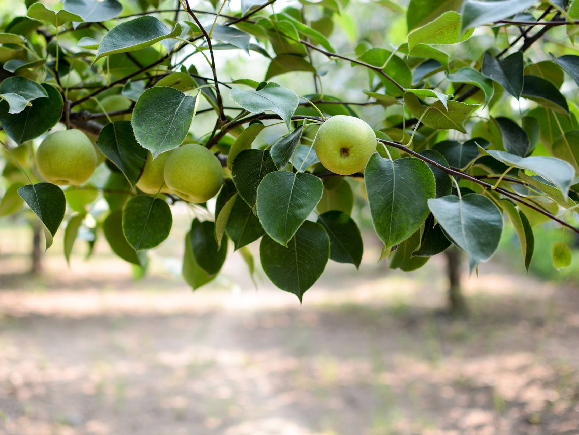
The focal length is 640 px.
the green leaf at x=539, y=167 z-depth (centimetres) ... 60.8
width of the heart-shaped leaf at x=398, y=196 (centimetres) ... 6.6
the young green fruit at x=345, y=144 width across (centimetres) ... 6.4
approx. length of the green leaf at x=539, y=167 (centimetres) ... 9.4
